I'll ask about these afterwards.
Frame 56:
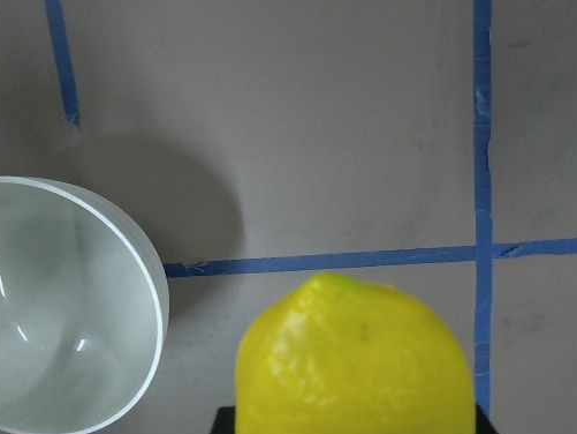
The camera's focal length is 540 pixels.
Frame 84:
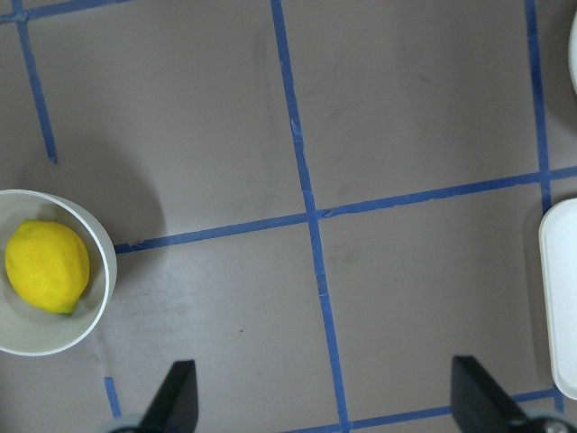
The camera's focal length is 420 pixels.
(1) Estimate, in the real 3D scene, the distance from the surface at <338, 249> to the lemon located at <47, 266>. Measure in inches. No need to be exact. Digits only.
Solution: 11
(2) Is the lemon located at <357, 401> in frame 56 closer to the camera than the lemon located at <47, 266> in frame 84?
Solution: Yes
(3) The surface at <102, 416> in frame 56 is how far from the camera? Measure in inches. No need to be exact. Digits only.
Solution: 12
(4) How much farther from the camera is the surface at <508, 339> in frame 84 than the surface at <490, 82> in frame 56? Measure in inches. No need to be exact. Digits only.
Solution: 6
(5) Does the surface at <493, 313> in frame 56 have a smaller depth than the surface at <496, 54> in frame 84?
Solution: Yes
